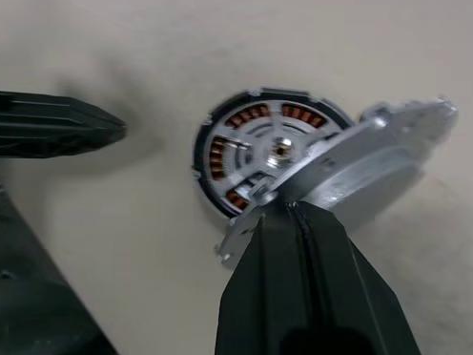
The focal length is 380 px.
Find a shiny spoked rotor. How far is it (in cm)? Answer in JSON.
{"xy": [256, 135], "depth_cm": 19.7}
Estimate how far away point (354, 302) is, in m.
0.06
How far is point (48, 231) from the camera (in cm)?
20.5
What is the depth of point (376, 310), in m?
0.06
